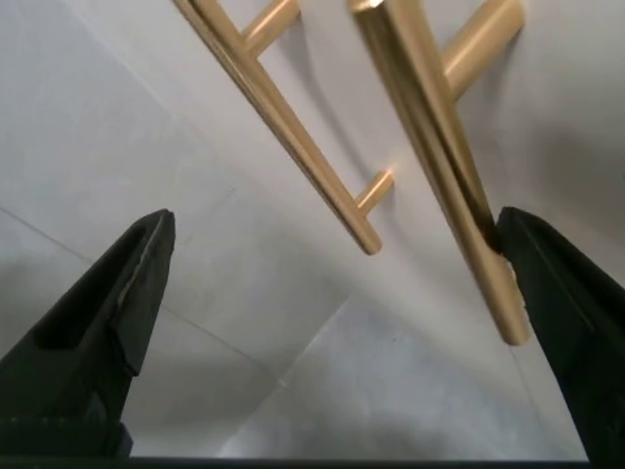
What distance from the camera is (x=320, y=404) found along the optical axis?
79.9 cm

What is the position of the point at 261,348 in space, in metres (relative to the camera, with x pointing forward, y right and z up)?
(0.777, -0.094, -0.209)

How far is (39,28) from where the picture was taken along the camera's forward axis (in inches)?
14.08

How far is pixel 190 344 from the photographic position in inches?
27.60

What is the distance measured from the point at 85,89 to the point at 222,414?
639mm

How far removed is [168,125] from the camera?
44.8cm

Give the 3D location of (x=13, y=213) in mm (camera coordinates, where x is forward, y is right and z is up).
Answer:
(415, -298, 21)

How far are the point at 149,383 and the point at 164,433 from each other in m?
0.123

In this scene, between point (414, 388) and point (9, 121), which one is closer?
point (9, 121)

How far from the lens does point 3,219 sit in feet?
1.357

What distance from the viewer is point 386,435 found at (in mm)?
710

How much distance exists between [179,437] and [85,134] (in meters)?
0.590

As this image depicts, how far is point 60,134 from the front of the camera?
40.2cm

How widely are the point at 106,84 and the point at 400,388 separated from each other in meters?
0.638

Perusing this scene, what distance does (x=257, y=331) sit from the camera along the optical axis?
2.453 feet

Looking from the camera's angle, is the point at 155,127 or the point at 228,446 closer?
the point at 155,127

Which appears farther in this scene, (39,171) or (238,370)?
(238,370)

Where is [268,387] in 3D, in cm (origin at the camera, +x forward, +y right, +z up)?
(85.2, -8.7, -30.8)

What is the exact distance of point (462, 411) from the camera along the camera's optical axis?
673 mm

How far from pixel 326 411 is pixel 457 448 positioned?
24.0 centimetres

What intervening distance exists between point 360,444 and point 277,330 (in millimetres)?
239
